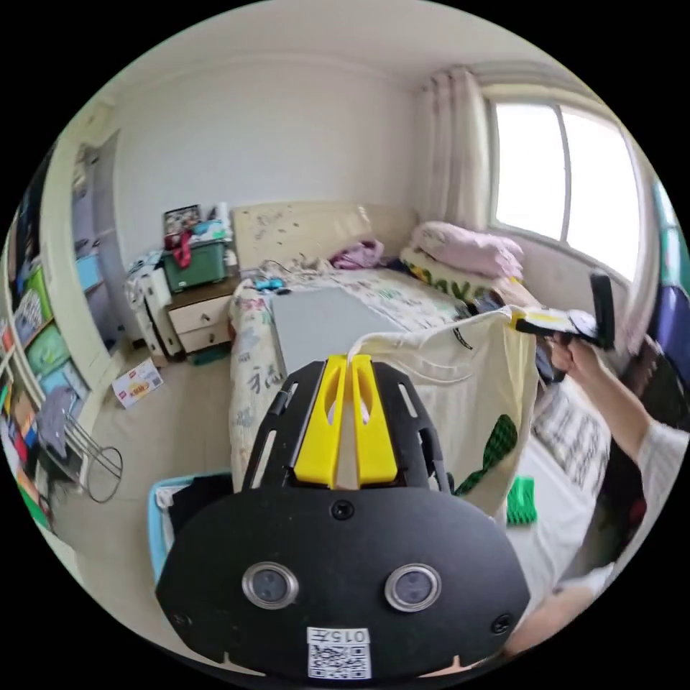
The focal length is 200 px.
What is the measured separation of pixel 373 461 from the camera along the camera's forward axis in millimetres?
64

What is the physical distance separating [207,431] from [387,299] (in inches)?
51.94

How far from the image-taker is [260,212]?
4.856ft

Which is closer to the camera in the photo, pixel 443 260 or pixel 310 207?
pixel 443 260

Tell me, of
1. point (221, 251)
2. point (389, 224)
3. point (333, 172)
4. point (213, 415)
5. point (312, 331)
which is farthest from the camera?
point (389, 224)

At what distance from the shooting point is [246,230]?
4.880 ft

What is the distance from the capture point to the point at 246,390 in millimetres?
569

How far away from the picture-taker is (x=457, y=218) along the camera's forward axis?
62.06 inches

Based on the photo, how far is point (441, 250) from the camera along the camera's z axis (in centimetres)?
134.6

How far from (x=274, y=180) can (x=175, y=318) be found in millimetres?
1496

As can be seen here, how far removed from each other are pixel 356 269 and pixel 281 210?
36.33 inches

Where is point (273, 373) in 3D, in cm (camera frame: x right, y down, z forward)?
(-24.3, 6.9, 62.9)

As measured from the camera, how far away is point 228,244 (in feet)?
4.73

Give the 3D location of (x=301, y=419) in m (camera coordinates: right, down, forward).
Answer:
(-0.019, 0.028, 0.079)

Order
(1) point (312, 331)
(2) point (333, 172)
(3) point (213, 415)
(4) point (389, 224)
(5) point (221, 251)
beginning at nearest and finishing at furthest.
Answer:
1. (1) point (312, 331)
2. (3) point (213, 415)
3. (5) point (221, 251)
4. (2) point (333, 172)
5. (4) point (389, 224)

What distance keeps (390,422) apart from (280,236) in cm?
201.3

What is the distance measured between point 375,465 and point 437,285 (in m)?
1.59

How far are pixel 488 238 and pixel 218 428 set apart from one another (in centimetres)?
212.8

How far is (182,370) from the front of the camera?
1.32m

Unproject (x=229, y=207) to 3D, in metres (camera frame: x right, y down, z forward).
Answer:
(-1.078, -1.312, 1.361)

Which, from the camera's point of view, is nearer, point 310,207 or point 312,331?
point 312,331

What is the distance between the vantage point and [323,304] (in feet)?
3.48
